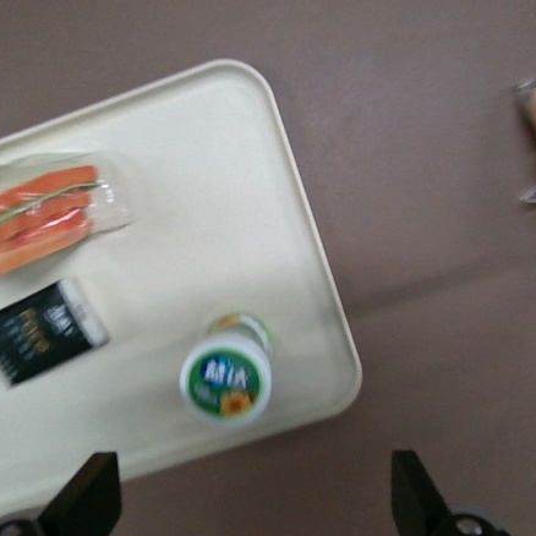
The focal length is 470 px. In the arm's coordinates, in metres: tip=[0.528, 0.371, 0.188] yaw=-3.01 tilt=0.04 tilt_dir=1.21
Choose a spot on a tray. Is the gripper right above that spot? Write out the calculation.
Tray: pixel (296, 312)
Going straight down, the gripper lands at: (282, 321)
Error right in the image ≈ 0.011 m
Error up in the image ≈ 0.007 m
Image right, in the arm's axes = (cos(yaw), sin(yaw)) = (cos(-3.01), sin(-3.01)) = (-0.991, -0.131)
Image up, in the arm's axes = (-sin(yaw), cos(yaw)) = (0.131, -0.991)
Move = error right · image right + error up · image up = 0.011 · (-0.991, -0.131) + 0.007 · (0.131, -0.991) = (-0.010, -0.008) m
Target = tip + move = (0.528, 0.371) + (-0.010, -0.008) = (0.518, 0.363) m
Distance to move = √((-0.010)² + (-0.008)²) = 0.013 m
Lined up (within 0.02 m)? 0.013 < 0.02, so yes
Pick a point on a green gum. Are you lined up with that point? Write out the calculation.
Green gum: pixel (225, 381)
Going straight down, the gripper lands at: (282, 321)
Error right in the image ≈ -0.028 m
Error up in the image ≈ -0.012 m
Image right, in the arm's axes = (cos(yaw), sin(yaw)) = (cos(-3.01), sin(-3.01)) = (-0.991, -0.131)
Image up, in the arm's axes = (-sin(yaw), cos(yaw)) = (0.131, -0.991)
Move = error right · image right + error up · image up = -0.028 · (-0.991, -0.131) + (-0.012) · (0.131, -0.991) = (0.026, 0.016) m
Target = tip + move = (0.528, 0.371) + (0.026, 0.016) = (0.554, 0.387) m
Distance to move = √(0.026² + 0.016²) = 0.031 m
Lined up (within 0.02 m)? 0.031 ≥ 0.02, so no
